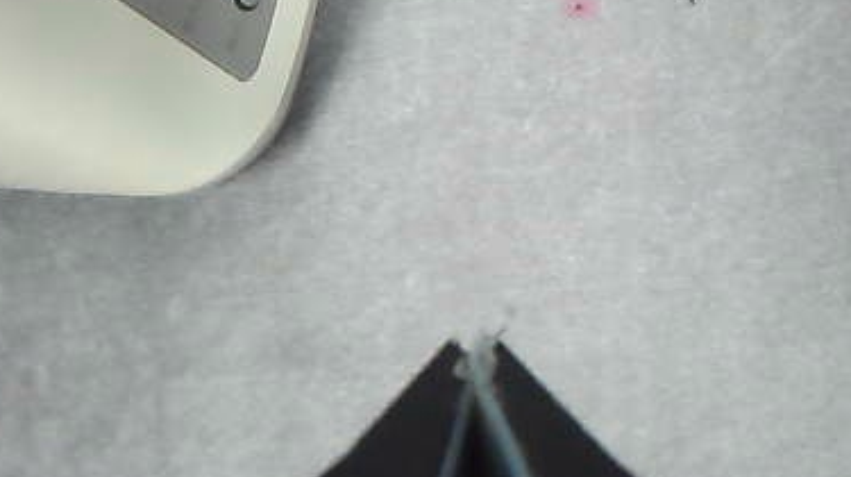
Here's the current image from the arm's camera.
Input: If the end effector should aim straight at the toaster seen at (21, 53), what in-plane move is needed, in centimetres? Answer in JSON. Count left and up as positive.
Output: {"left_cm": 11.0, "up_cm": 0.9}
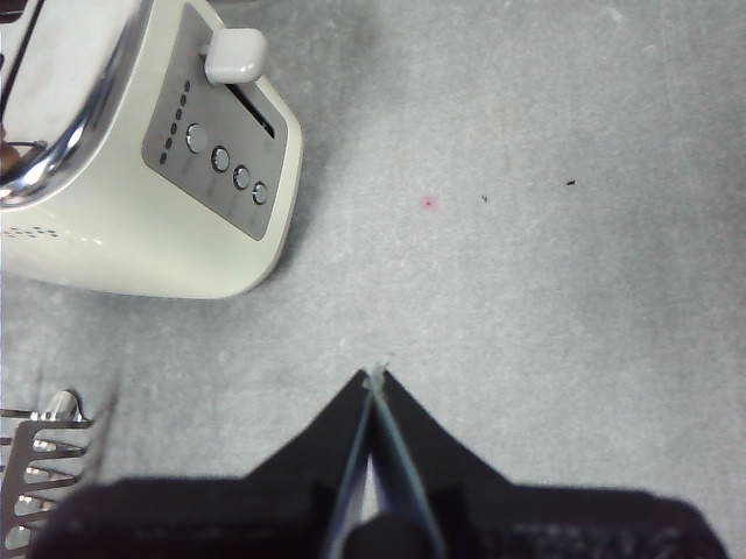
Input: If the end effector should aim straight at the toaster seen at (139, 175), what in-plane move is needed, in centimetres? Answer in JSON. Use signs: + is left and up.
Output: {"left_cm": 10.3, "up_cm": 3.2}
